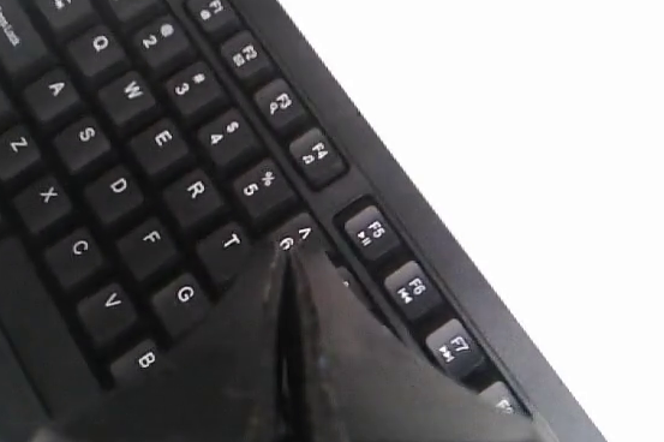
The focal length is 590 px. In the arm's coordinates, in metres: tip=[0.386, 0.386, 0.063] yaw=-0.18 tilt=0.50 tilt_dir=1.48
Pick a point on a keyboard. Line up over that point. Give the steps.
Keyboard: pixel (112, 127)
Spot straight below the gripper: (289, 288)
Offset right in the picture ≈ -0.054 m
Offset up in the picture ≈ 0.048 m
Picture right, in the arm's axes = (cos(yaw), sin(yaw)) = (cos(-0.18), sin(-0.18)) = (0.984, -0.179)
Picture up, in the arm's axes = (-sin(yaw), cos(yaw)) = (0.179, 0.984)
Move = offset right × picture right + offset up × picture up = -0.054 × (0.984, -0.179) + 0.048 × (0.179, 0.984) = (-0.045, 0.057) m
New position = tip + move = (0.386, 0.386) + (-0.045, 0.057) = (0.341, 0.443) m
Distance to move = √((-0.045)² + 0.057²) = 0.073 m
Already lined up (within 0.02 m)? 0.073 ≥ 0.02, so no
